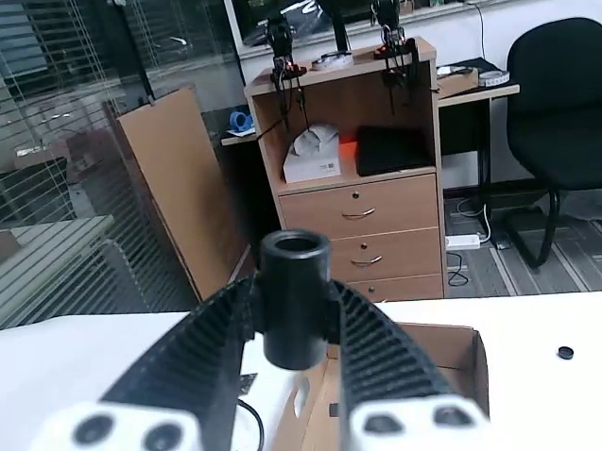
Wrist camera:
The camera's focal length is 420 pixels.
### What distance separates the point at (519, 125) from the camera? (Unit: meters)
That's 2.34 metres.

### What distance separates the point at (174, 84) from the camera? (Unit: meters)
That's 1.63 metres.

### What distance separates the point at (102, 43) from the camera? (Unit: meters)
That's 1.23 metres.

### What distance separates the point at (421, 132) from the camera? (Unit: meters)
That's 1.58 metres.

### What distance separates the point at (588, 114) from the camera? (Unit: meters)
That's 2.31 metres.

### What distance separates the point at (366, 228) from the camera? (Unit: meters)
That's 1.63 metres.

